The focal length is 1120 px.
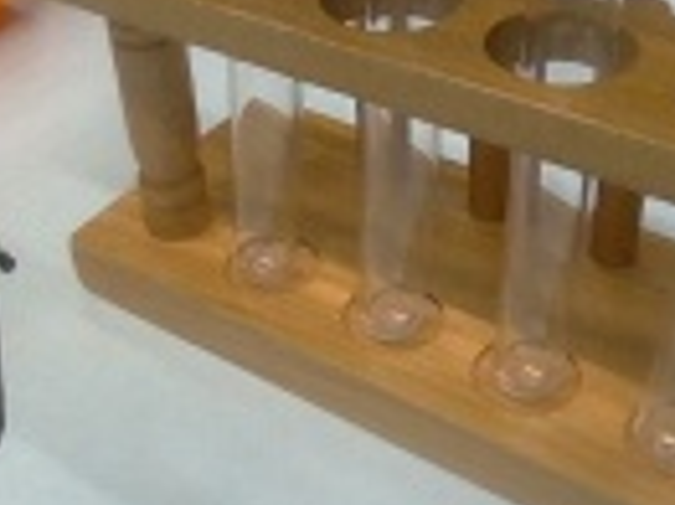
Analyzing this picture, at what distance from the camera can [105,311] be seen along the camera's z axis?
0.824 ft

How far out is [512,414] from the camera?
201 millimetres

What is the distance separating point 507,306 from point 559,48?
53 mm

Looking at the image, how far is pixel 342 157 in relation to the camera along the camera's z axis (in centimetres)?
25.9

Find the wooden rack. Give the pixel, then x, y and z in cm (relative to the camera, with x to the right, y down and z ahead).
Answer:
[574, 105], at (3.2, -2.0, 14.8)

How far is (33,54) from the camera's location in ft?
1.106

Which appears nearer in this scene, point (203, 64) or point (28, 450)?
point (28, 450)

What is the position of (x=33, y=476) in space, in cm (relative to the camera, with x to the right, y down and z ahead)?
(-5.7, 4.2, 22.0)

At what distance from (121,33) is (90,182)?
0.277 feet

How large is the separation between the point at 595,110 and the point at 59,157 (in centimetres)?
18.2

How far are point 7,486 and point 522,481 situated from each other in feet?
0.316

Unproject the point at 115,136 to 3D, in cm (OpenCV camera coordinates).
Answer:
(-5.8, -3.1, 30.2)

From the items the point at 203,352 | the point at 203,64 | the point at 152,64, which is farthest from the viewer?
the point at 203,64

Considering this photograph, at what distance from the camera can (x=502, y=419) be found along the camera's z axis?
0.658 feet

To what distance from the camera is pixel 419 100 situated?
0.161 m

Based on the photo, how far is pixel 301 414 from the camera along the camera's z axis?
22.5 centimetres

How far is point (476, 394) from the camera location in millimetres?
205
